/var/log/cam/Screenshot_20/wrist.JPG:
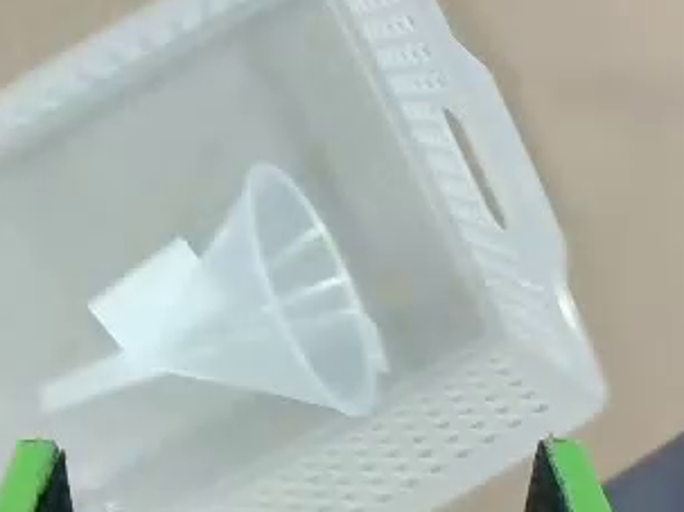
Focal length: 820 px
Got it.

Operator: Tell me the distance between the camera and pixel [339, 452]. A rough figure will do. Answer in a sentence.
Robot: The depth of pixel [339, 452] is 0.36 metres.
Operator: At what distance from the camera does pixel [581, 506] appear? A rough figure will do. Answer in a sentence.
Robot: From the viewpoint of this photo, pixel [581, 506] is 0.12 metres away.
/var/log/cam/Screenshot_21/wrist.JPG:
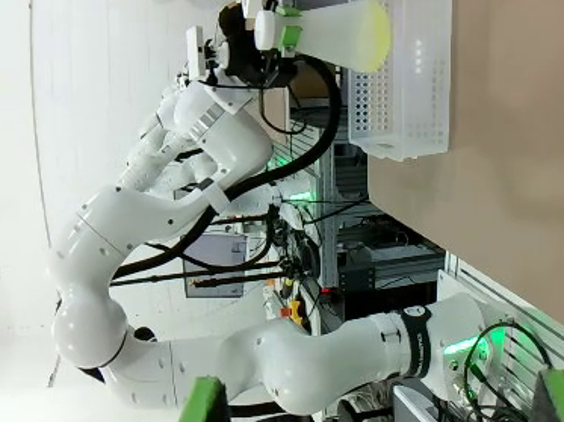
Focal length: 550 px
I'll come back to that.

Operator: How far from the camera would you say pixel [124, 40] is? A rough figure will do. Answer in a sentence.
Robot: In this image, the depth of pixel [124, 40] is roughly 4.75 metres.
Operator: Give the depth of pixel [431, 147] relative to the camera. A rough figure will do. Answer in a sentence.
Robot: The distance from the camera to pixel [431, 147] is 0.70 metres.
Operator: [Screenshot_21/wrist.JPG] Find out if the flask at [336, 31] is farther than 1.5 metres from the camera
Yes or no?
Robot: No.
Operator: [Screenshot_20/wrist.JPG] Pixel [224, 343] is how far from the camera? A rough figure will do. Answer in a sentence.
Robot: The camera is separated from pixel [224, 343] by 0.35 metres.
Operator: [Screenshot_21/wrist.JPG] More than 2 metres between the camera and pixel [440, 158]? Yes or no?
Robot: No.
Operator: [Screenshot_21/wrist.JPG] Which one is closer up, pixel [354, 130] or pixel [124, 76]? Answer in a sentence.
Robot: For pixel [354, 130] versus pixel [124, 76], closer to the camera is pixel [354, 130].
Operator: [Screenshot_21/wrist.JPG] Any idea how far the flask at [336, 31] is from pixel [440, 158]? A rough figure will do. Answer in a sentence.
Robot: The Euclidean distance from the flask at [336, 31] to pixel [440, 158] measures 0.23 metres.
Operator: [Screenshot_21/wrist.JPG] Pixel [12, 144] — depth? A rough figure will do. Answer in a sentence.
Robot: Pixel [12, 144] has a depth from the camera of 4.65 metres.
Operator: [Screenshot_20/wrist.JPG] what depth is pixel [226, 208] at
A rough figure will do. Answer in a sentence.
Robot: The distance between the camera and pixel [226, 208] comes out to 0.34 metres.
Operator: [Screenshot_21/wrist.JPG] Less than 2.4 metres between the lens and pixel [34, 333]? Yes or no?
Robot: No.
